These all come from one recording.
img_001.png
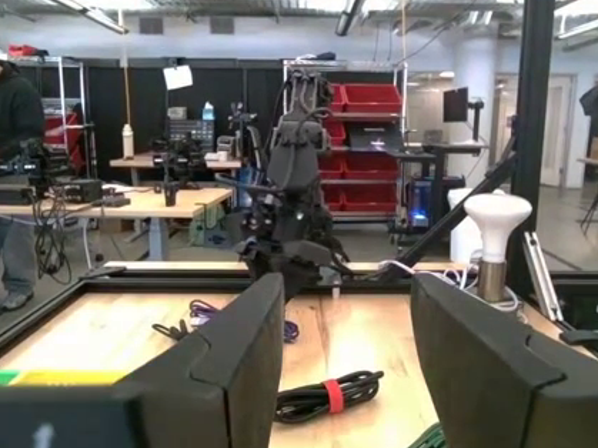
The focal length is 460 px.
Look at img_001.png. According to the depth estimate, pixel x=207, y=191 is 2.43 m from the camera.
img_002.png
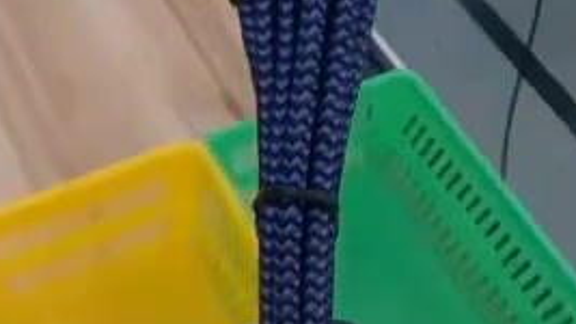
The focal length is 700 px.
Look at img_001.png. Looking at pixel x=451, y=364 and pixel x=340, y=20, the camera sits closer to pixel x=451, y=364.
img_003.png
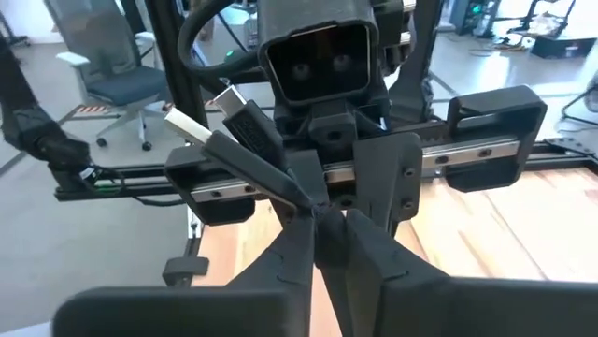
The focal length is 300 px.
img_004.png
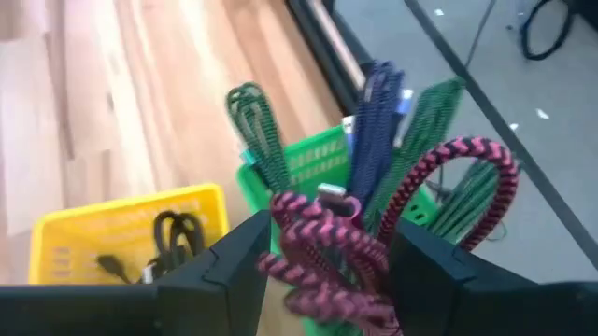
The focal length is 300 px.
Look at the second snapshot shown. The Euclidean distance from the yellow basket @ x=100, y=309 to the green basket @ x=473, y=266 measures 0.17 m.
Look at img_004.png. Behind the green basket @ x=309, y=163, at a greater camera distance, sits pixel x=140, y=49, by 0.07 m.
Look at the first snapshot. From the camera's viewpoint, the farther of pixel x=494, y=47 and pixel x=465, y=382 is pixel x=494, y=47.
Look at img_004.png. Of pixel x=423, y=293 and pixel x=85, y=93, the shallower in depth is pixel x=423, y=293.
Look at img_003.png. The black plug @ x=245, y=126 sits 0.10 m from the camera.
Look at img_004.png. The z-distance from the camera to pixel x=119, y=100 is 0.28 m.
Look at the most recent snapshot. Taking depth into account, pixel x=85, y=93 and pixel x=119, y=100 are 0.03 m apart.
